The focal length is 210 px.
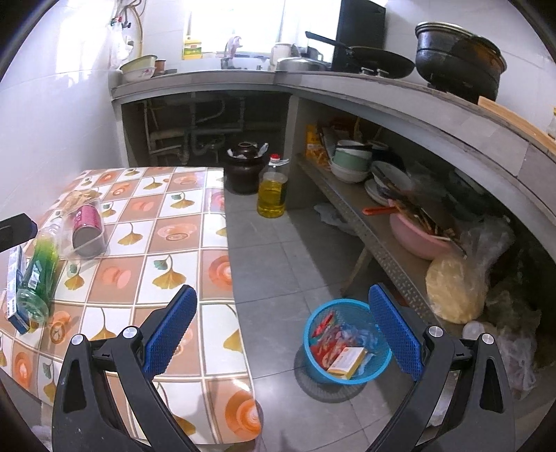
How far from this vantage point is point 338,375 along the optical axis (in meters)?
0.463

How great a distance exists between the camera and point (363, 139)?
3.435 feet

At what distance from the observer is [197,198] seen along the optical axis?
17.12 inches

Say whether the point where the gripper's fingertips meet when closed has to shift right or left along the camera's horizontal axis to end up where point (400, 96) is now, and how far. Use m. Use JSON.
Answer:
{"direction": "right", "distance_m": 0.226}

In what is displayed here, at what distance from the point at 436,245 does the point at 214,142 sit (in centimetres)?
148.2

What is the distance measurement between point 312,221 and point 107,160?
1229 mm

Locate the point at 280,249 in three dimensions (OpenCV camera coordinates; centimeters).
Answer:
(-1.7, 10.0, 102.8)

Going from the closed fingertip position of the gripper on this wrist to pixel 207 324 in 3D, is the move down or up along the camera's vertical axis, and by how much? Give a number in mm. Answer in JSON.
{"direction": "down", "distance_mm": 79}

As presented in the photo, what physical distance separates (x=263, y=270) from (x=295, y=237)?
10.75 inches

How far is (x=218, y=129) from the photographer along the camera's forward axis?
4.362ft

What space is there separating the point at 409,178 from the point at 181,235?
784 mm

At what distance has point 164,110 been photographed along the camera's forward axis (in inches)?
49.70

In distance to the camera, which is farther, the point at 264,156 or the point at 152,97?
the point at 264,156

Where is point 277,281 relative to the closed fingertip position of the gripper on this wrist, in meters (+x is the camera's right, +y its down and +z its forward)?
(-0.031, 0.186, 0.746)

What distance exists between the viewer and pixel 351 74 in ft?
1.418

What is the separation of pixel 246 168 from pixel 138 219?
0.945 m

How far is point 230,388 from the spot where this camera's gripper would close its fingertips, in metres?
0.145

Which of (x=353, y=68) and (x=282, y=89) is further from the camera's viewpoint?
(x=282, y=89)

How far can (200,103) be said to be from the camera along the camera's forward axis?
1181 millimetres

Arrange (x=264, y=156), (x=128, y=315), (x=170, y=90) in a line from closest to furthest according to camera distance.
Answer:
(x=128, y=315)
(x=170, y=90)
(x=264, y=156)

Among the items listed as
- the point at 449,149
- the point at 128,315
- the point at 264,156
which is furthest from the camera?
the point at 264,156

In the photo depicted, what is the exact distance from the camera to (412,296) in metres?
0.450

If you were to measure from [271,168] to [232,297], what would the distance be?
909mm

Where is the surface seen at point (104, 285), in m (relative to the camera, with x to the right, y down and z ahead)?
(-0.276, 0.088, 0.233)

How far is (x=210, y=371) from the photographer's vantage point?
0.593ft

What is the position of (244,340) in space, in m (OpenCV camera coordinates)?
(-0.137, 0.385, 0.654)

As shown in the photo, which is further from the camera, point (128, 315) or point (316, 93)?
point (316, 93)
